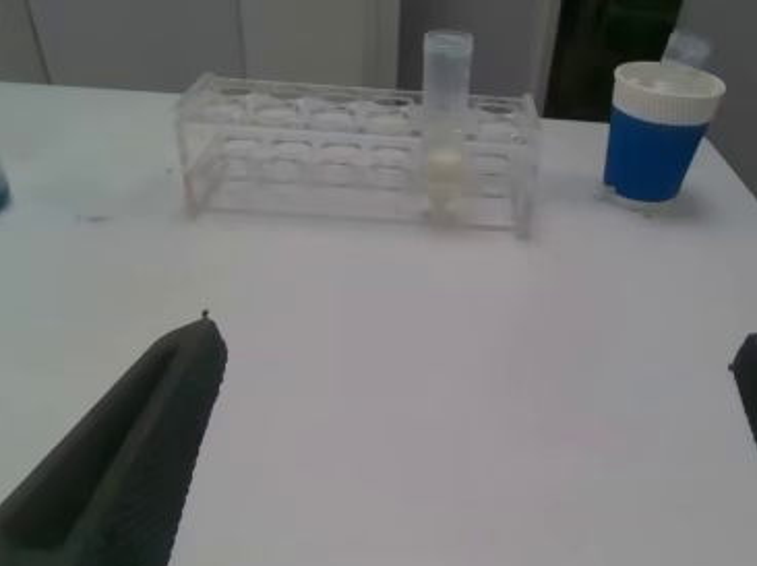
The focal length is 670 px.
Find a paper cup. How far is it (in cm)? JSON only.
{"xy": [664, 93], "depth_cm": 45.3}
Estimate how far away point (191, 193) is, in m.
0.46
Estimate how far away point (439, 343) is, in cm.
37.1
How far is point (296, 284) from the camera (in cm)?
40.9
